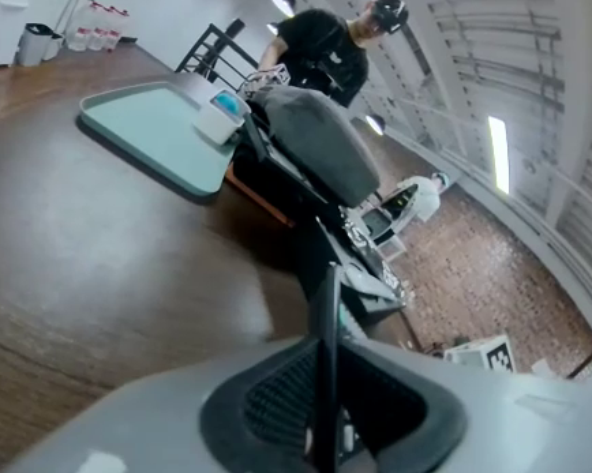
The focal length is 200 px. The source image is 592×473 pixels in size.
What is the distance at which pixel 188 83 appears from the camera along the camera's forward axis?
0.595m

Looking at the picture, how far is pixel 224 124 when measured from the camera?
0.432 metres

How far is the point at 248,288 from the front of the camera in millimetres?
270

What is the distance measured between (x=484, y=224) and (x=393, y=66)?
11.428 ft

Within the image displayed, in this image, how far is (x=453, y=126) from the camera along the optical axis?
2492 mm

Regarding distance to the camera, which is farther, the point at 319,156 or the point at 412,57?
the point at 412,57

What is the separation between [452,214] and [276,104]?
4097 mm

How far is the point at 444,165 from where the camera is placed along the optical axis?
354.7 centimetres

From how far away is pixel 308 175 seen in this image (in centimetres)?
41.8

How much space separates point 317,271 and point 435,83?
392.9 centimetres

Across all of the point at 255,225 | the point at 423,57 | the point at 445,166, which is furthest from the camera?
the point at 445,166

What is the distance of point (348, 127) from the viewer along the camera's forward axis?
1.228 feet

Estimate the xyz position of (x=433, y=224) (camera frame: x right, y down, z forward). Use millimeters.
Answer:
(2616, -245, 3425)

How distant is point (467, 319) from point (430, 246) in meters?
1.462

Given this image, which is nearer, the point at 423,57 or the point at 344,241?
the point at 344,241

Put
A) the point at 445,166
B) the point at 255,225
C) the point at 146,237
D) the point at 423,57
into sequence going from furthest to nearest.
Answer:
the point at 445,166
the point at 423,57
the point at 255,225
the point at 146,237

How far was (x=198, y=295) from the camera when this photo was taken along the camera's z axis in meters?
0.210

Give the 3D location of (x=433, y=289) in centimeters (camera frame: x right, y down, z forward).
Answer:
(229.5, 91.0, 295.4)

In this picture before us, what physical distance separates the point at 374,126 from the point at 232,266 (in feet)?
15.253

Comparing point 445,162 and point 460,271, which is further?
point 445,162

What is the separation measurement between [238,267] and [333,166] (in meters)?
0.282

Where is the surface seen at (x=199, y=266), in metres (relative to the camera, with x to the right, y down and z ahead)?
(-0.114, 0.035, 0.235)

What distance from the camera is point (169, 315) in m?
0.174
